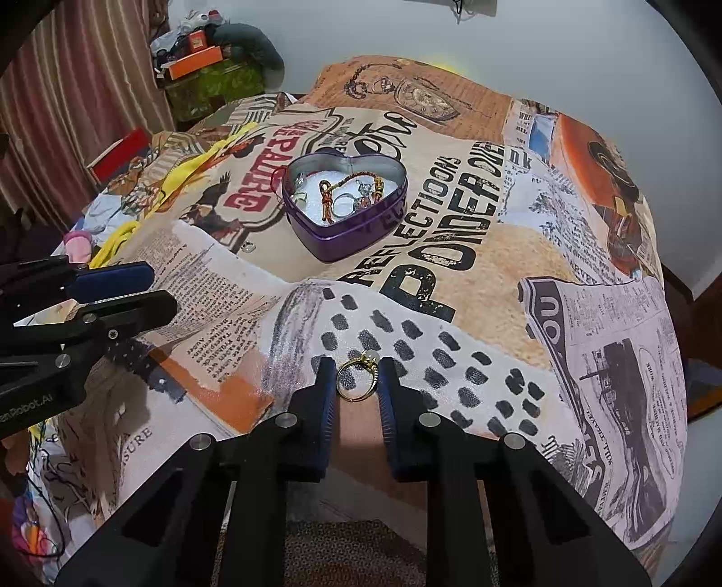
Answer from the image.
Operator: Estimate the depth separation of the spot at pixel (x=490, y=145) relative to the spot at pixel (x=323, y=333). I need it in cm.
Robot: 15.3 cm
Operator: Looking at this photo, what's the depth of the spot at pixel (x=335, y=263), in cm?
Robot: 19.7 cm
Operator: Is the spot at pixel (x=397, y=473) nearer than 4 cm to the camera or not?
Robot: nope
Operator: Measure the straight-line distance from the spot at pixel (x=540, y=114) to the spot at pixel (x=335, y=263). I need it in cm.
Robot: 66.1 cm
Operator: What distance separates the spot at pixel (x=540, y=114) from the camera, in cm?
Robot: 43.8 cm
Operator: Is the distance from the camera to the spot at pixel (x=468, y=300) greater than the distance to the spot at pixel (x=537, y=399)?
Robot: yep
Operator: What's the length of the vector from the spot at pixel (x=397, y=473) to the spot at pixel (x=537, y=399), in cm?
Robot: 9.1 cm
